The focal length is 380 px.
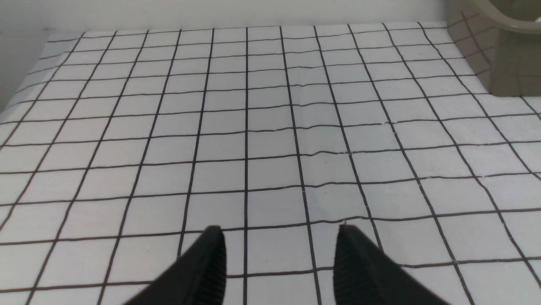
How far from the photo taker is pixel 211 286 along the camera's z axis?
92 mm

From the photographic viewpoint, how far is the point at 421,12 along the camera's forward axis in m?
0.52

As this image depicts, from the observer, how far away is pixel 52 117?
391 millimetres

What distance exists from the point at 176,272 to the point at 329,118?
31.0 centimetres

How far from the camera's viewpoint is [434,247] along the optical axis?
26.7 cm

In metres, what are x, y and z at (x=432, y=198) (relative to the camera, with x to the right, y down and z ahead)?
(0.125, 0.032, 0.299)

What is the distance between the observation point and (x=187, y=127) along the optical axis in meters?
0.37

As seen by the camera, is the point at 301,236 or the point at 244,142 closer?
the point at 301,236

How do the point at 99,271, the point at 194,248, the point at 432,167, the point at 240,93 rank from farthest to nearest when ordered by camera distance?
1. the point at 240,93
2. the point at 432,167
3. the point at 99,271
4. the point at 194,248

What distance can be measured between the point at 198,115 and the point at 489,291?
11.30 inches

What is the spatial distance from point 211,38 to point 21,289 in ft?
1.22

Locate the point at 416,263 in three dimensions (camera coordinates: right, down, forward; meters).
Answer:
(0.097, 0.071, 0.258)

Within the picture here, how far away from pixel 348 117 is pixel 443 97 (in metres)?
0.11

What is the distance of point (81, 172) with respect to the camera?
32.9 cm

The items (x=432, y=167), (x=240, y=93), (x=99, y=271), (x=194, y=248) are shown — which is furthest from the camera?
(x=240, y=93)

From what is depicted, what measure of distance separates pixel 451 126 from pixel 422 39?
0.18 meters

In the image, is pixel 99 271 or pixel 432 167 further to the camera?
pixel 432 167

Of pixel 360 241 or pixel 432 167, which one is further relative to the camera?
pixel 432 167

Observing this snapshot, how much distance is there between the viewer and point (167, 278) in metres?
0.08

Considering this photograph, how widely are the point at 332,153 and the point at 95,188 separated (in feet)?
0.67

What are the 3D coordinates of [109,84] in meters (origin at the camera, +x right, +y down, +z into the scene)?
(-0.185, -0.082, 0.434)

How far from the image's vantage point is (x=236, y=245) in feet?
0.89

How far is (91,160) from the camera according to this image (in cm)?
34.1
